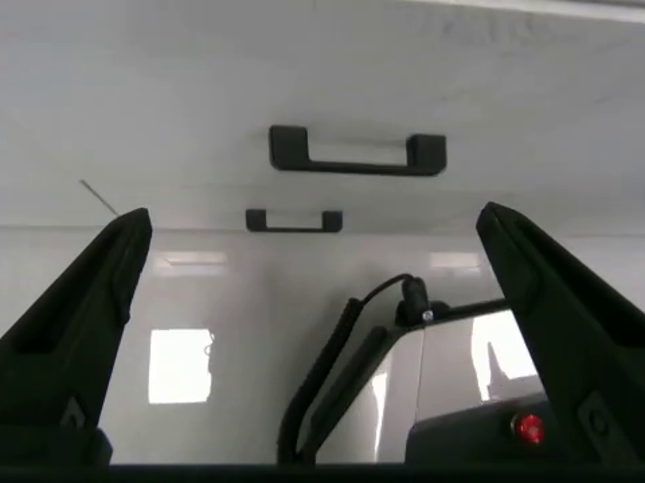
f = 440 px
the point at (472, 27) to the point at (290, 248) dist (metres) = 0.481
the point at (174, 405)-the point at (98, 248) closer to camera = point at (98, 248)
lens-to-point at (290, 248) distance (metres) = 0.619
farthest of the point at (339, 58) and the point at (192, 396) = point at (192, 396)
the point at (472, 27) distance from lens (metres) = 0.156
